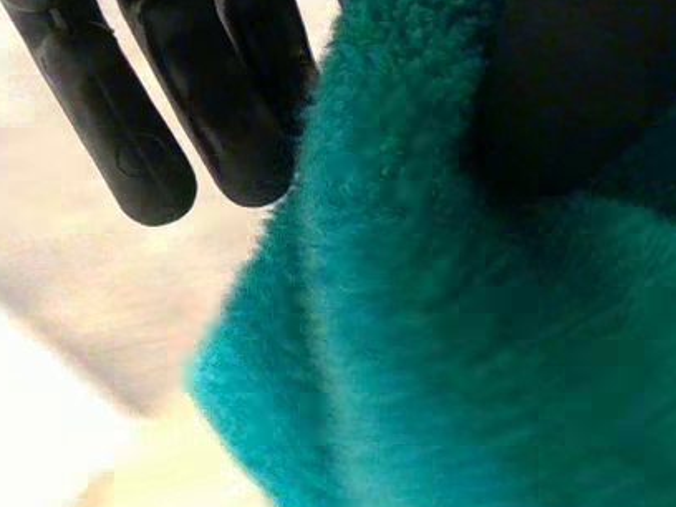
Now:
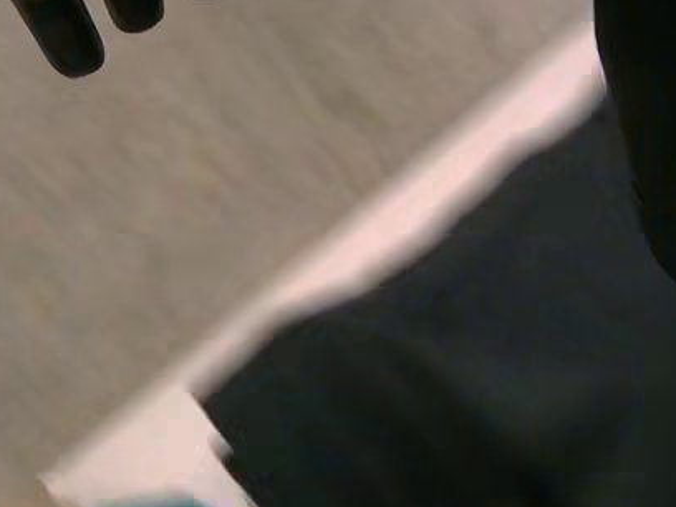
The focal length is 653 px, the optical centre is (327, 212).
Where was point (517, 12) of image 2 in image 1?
out of view
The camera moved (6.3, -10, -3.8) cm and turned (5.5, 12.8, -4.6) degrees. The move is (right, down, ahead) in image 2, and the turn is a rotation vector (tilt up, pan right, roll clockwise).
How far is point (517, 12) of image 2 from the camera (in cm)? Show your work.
In image 1: out of view, so can't triangulate
Estimated depth ≈ 71.8 cm
